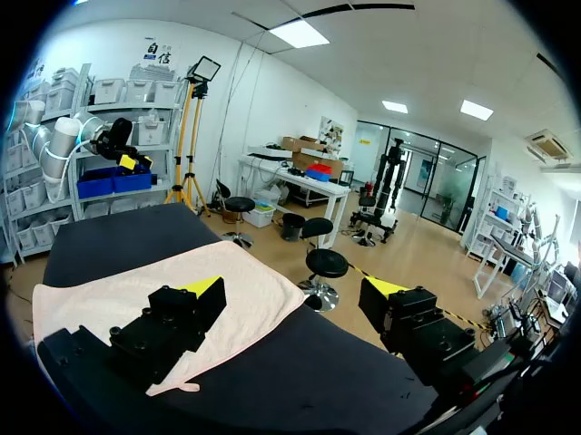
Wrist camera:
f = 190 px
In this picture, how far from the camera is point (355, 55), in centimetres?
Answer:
189.1 centimetres
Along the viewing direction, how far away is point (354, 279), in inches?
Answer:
69.8 inches
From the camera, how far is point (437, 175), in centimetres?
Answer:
389.4 centimetres
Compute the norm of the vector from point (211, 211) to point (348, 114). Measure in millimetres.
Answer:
4286 millimetres
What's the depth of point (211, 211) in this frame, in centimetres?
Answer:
255.1 centimetres
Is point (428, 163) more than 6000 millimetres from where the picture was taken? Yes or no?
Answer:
no
